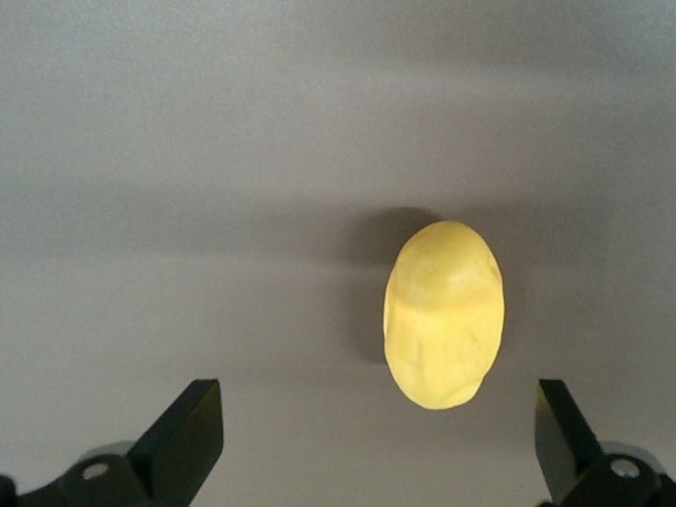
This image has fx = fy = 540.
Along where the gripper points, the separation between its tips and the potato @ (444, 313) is 1.9 in.
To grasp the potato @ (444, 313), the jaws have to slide right.
